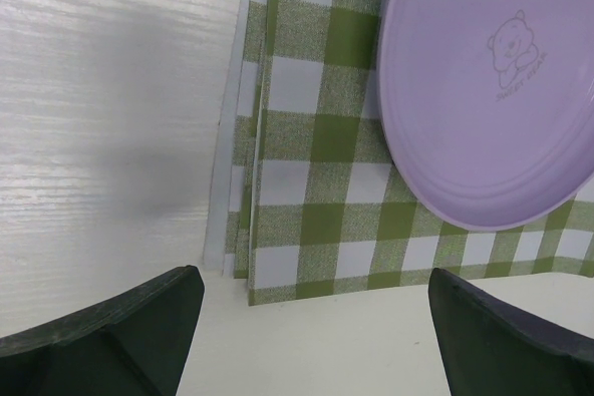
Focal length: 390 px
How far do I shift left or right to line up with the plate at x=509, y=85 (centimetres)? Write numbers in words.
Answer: right by eleven centimetres
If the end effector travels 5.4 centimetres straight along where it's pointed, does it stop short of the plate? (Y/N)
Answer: Y
